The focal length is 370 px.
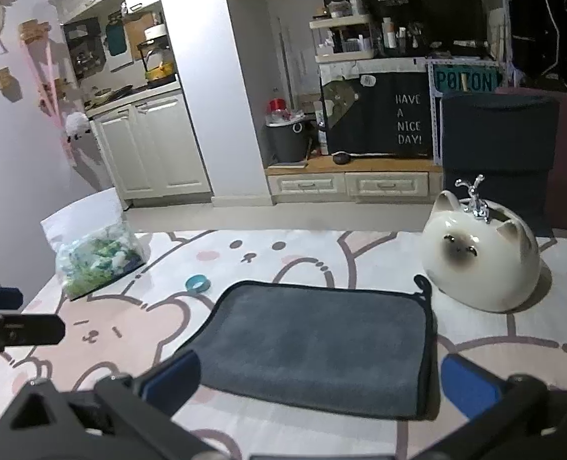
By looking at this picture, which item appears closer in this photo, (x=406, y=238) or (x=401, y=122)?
(x=406, y=238)

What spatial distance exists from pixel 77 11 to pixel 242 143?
1.748 metres

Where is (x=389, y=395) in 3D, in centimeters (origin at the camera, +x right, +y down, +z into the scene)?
(10.2, 16.1, 32.8)

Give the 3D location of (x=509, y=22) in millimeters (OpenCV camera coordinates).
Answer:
(1039, -1045, 1349)

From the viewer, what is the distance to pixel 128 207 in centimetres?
300.2

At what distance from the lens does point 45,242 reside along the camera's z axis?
1.014 m

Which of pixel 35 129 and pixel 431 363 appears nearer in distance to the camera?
pixel 431 363

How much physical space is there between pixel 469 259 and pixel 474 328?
3.39 inches

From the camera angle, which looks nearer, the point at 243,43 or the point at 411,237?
the point at 411,237

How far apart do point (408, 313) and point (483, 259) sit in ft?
0.379

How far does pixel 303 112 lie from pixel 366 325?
2.063 metres

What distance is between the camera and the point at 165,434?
6.2 centimetres

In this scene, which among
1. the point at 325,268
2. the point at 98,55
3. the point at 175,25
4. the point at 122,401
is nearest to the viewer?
the point at 122,401

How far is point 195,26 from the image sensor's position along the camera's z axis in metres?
1.937

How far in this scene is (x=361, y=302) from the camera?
477 mm

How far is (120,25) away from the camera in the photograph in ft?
8.460

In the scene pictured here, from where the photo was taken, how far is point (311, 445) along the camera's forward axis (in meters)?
0.328

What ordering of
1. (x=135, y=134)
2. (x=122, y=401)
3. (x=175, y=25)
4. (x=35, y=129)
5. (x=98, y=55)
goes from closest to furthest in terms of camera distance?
(x=122, y=401) < (x=35, y=129) < (x=175, y=25) < (x=135, y=134) < (x=98, y=55)

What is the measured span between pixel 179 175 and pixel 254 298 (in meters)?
2.291

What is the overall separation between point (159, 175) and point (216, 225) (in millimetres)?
706

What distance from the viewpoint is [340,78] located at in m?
1.978

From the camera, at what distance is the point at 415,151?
2.028 m

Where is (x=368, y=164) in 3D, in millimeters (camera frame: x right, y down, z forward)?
(494, -392, 2136)
